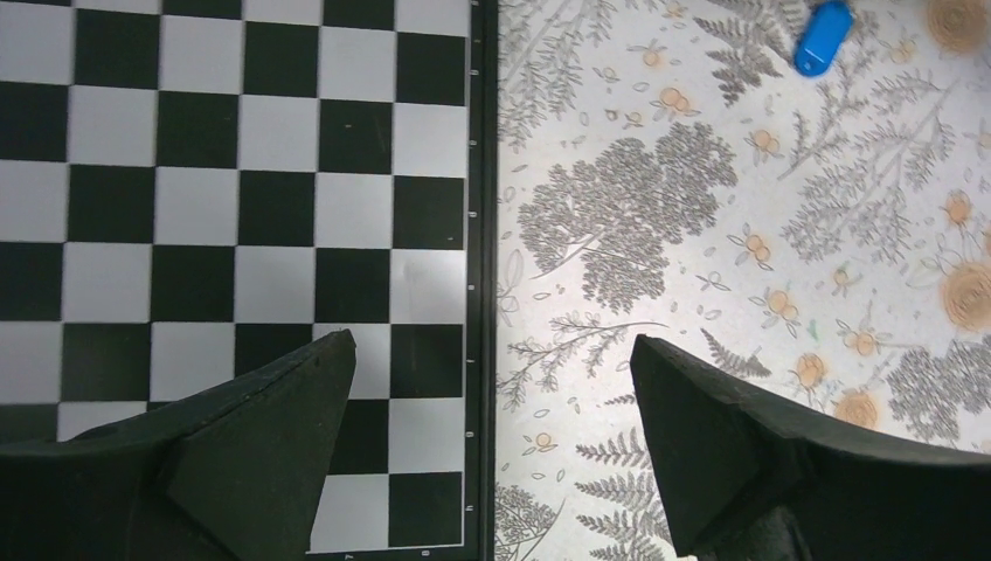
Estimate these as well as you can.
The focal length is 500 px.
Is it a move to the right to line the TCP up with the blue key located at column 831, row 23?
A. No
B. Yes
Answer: B
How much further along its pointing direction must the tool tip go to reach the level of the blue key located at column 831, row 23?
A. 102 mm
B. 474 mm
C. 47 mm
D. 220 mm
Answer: D
